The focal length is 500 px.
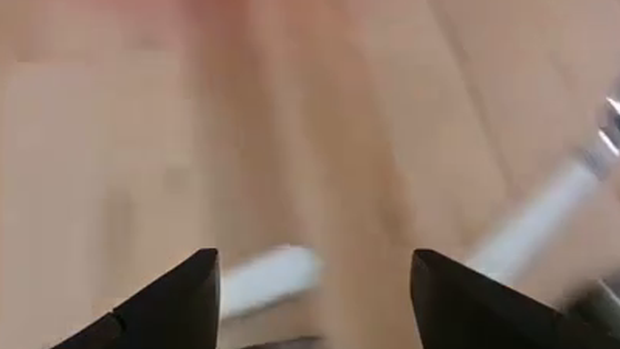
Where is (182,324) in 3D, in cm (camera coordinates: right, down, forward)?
(-1.9, 2.2, 7.3)

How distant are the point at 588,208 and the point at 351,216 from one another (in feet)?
0.321

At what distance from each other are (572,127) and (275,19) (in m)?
0.145

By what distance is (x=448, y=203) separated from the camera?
21.2 cm

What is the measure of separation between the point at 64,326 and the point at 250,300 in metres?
0.072

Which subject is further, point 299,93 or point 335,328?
point 299,93

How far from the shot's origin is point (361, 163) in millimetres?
217

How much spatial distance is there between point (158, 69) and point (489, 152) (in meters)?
0.153

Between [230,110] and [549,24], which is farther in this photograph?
[549,24]

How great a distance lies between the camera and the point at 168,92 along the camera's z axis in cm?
22.7

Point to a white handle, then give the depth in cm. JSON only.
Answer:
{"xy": [268, 275], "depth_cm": 18.9}

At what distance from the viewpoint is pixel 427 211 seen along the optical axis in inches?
8.29

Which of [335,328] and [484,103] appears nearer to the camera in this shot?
[335,328]

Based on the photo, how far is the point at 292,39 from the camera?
242 millimetres

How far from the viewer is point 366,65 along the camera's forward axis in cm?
23.8

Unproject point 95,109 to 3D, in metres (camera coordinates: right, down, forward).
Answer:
(-0.098, -0.030, 0.221)

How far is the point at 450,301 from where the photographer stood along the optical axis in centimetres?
8.7

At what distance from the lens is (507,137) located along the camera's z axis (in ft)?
0.743
